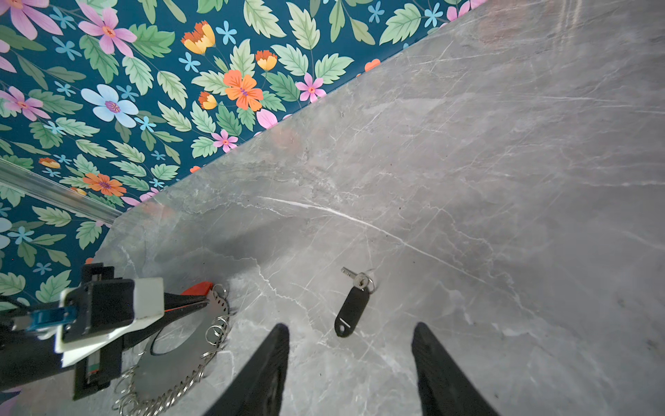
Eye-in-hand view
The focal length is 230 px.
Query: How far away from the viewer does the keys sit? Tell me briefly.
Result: Maybe 0.227 metres.
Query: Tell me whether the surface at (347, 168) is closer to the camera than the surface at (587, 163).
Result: no
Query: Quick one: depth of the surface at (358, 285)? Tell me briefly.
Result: Around 0.235 metres.
